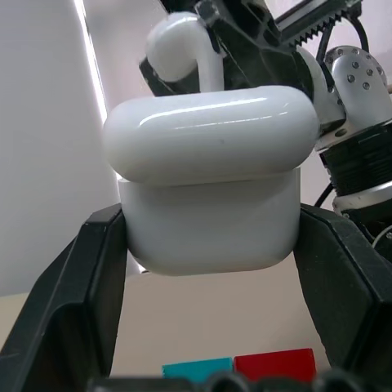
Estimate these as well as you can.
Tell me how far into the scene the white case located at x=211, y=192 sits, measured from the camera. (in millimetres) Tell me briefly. From the lens, the white case located at x=211, y=192 is about 82 millimetres away.
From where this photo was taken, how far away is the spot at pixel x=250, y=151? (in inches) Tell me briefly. Along the camera's viewing axis, the spot at pixel x=250, y=151 is 2.7 inches out.
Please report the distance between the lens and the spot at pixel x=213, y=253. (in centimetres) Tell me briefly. The camera is separated from the spot at pixel x=213, y=253 by 8.7 centimetres.
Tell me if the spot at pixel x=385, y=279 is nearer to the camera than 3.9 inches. yes
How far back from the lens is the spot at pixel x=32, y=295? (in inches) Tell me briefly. In camera coordinates, the spot at pixel x=32, y=295 has a depth of 2.4 inches.
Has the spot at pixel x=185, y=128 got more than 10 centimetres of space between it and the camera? no
